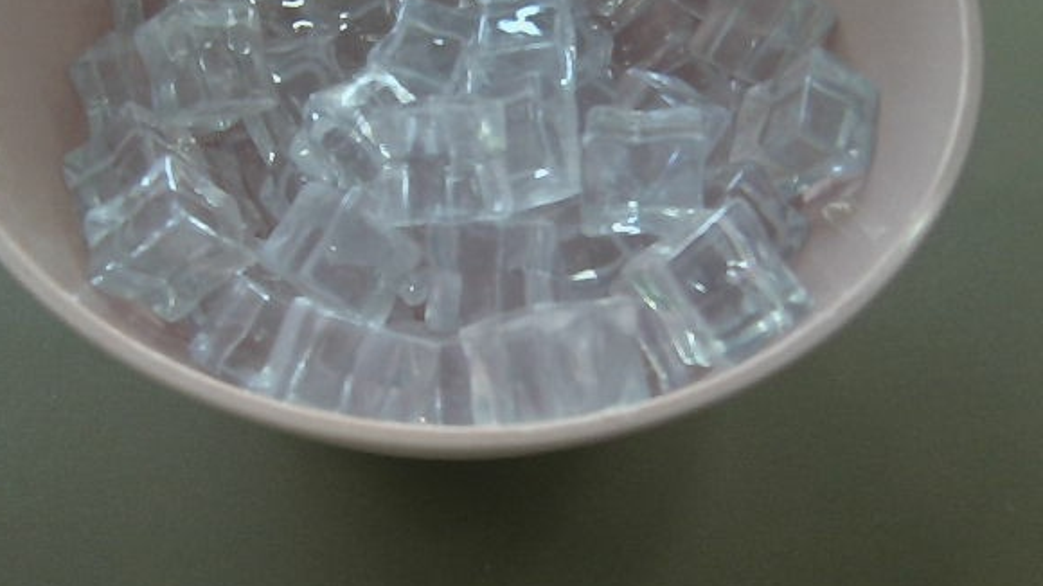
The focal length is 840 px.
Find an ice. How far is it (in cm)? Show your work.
Position in the image: (804, 123)
Edges: (774, 178), (852, 71)
Size in the image = sqrt((852 - 774)^2 + (178 - 71)^2) = 132 px
True size: about 2.9 cm
Depth = focal length * true size / size in the image = 840 * 2.9 / 132 = 18.5 cm
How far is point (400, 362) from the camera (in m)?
0.158
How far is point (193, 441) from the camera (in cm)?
21.7
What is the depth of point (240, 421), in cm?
22.0
